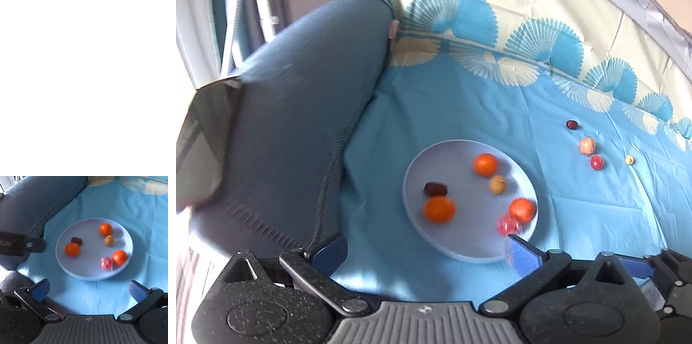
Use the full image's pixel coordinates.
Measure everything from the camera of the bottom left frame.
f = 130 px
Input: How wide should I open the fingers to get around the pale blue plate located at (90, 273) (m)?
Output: 0.195 metres.
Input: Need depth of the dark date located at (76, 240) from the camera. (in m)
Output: 0.334 metres.
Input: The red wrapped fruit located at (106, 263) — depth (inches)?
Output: 10.8 inches.
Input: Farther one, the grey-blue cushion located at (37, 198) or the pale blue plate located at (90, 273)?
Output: The grey-blue cushion.
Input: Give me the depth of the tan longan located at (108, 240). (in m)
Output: 0.313 metres.
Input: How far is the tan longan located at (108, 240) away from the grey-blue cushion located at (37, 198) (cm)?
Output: 26.6 centimetres.
